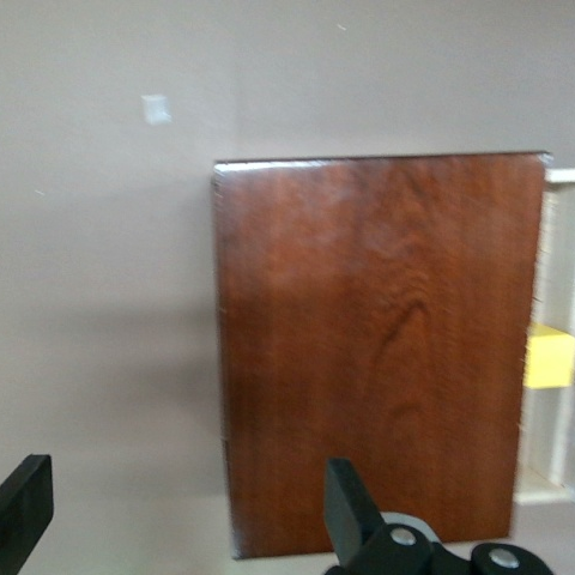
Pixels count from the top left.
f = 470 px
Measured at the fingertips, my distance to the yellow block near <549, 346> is 41.8 cm.
